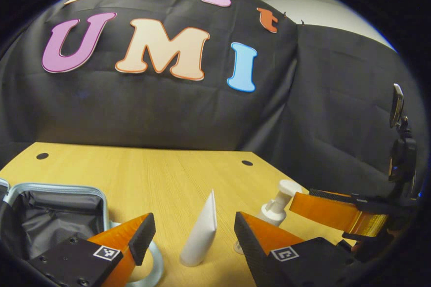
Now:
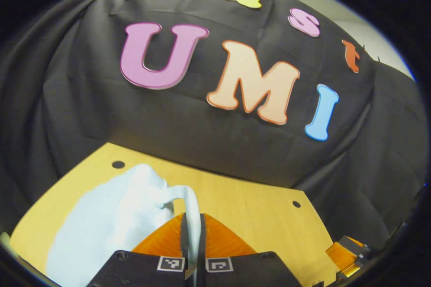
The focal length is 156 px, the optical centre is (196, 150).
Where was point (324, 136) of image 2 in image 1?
[250, 88]
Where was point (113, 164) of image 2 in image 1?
[37, 156]
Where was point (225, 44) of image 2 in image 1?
[133, 21]
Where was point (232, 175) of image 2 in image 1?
[163, 146]
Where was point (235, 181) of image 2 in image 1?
[168, 152]
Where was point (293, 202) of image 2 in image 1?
[243, 161]
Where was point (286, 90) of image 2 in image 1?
[197, 49]
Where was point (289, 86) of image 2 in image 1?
[199, 46]
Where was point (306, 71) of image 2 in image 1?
[217, 33]
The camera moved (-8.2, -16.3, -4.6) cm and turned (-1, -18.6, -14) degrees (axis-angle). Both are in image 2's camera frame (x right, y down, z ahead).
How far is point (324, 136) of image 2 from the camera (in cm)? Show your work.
Match in image 1: (250, 88)
Lens distortion: too large to triangulate
Depth ≈ 55.6 cm
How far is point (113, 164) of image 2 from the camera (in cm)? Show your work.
Match in image 1: (37, 156)
Lens distortion: too large to triangulate
Depth ≈ 55.3 cm
